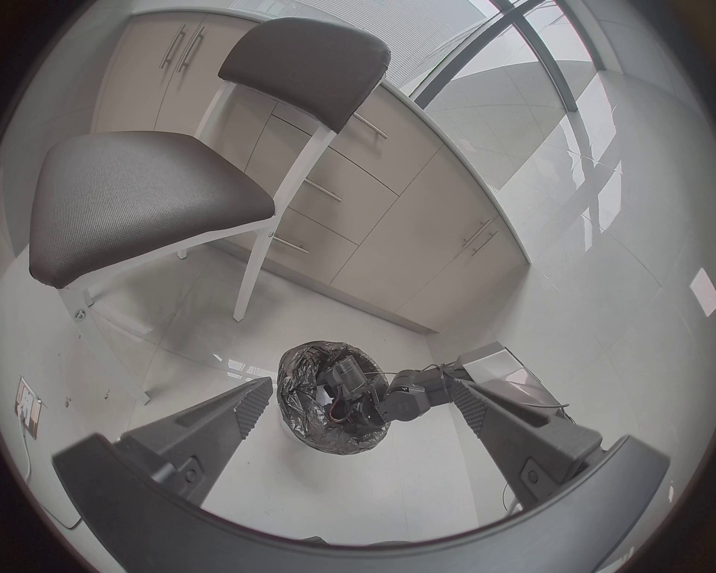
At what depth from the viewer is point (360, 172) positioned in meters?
0.521

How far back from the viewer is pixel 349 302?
3.198ft

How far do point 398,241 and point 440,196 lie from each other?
220 mm

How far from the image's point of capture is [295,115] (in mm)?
390

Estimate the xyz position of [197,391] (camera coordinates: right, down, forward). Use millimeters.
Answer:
(-414, 266, 363)

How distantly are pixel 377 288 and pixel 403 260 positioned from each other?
0.575ft

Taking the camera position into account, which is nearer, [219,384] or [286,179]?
[286,179]

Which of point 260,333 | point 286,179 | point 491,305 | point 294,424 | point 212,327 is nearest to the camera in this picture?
point 294,424

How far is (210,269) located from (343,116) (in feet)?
2.231

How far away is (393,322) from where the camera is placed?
114.2 centimetres

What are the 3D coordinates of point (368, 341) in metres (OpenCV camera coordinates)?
(0.043, 0.260, 0.905)

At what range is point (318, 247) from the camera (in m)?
0.688

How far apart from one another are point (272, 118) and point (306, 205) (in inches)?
11.01

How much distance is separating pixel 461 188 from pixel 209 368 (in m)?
0.956

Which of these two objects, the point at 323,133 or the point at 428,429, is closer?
the point at 323,133

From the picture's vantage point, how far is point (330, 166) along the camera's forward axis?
500 millimetres

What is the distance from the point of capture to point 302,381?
328 mm

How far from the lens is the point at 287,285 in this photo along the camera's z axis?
818mm

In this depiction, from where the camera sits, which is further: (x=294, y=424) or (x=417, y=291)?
(x=417, y=291)

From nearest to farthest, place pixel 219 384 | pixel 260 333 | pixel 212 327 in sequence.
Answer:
pixel 219 384 < pixel 212 327 < pixel 260 333

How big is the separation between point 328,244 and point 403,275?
341 mm

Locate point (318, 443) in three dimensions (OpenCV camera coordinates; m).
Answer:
(-0.070, 0.267, 0.269)

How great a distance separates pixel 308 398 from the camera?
1.003ft
